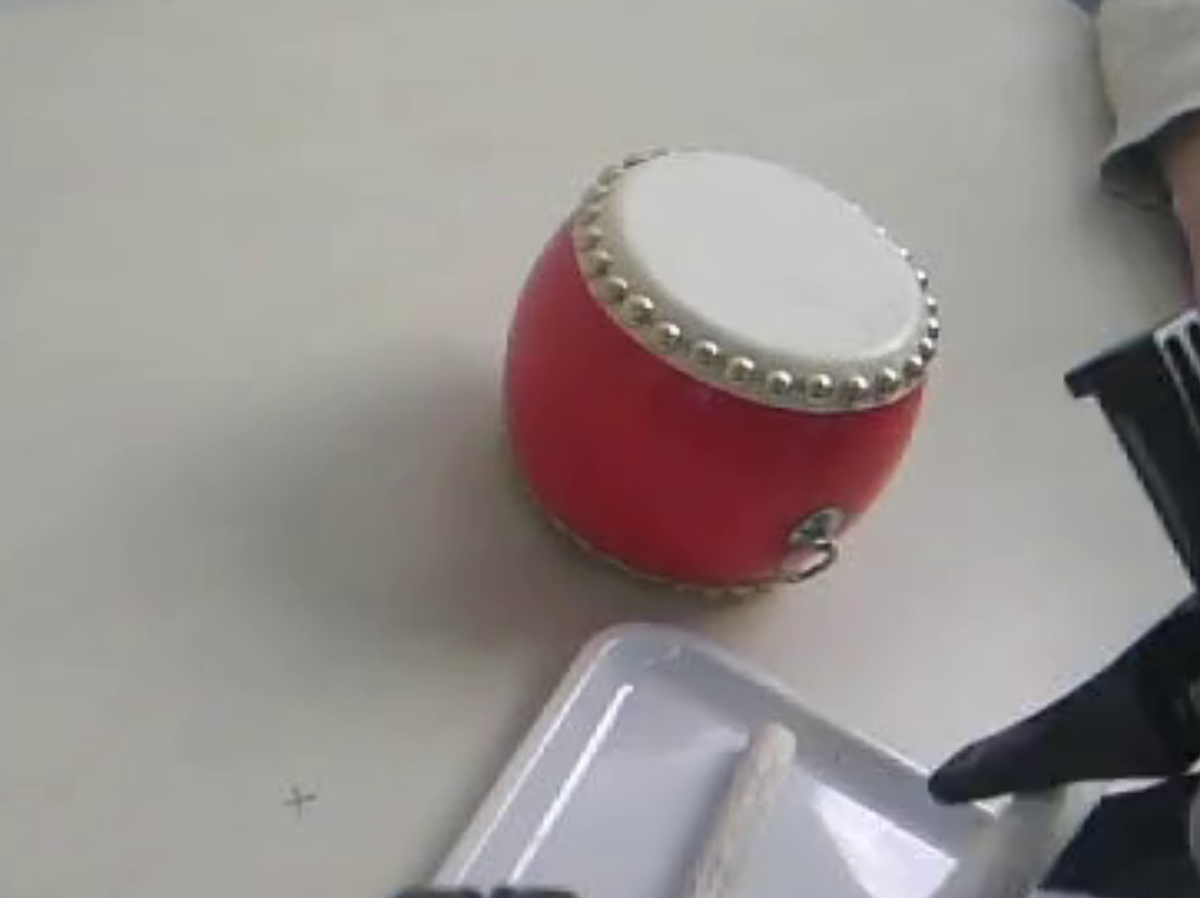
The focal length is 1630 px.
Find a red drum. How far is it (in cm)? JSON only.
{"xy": [724, 339], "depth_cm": 47.4}
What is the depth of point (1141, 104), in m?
0.81
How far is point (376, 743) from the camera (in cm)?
47.6
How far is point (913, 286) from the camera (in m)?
0.52
